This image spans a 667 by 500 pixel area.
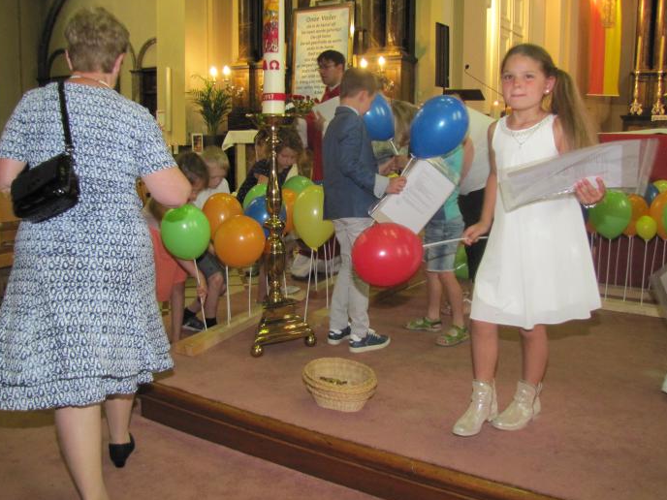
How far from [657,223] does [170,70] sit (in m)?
8.25

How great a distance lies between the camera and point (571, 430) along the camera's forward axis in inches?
98.7

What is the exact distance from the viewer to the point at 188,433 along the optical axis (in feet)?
9.17

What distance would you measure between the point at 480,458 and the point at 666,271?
1375mm

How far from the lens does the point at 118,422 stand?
2.43 m

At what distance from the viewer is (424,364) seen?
322 cm

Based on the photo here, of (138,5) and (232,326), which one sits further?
(138,5)

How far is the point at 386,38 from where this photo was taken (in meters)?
9.04

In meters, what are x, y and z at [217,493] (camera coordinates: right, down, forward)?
(-0.40, 0.84, 2.31)

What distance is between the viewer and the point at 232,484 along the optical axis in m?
2.38

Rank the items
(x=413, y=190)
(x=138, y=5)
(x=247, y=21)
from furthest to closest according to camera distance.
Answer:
1. (x=138, y=5)
2. (x=247, y=21)
3. (x=413, y=190)

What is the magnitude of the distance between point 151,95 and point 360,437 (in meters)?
11.3

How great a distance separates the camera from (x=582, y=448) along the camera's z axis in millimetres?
2369

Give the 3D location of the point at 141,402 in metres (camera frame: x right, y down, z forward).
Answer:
(-0.86, 0.68, 2.97)

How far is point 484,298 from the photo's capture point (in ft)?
7.61

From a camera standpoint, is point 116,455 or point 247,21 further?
point 247,21

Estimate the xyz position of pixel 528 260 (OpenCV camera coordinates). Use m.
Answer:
(0.67, 0.03, 2.27)

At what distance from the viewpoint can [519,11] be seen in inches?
498

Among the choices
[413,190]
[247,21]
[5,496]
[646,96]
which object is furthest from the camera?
[646,96]

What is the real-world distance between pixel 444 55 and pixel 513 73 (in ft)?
20.6

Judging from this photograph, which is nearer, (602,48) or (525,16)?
(525,16)

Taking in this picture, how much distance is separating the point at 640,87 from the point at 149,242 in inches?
621

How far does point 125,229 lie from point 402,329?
2193 mm
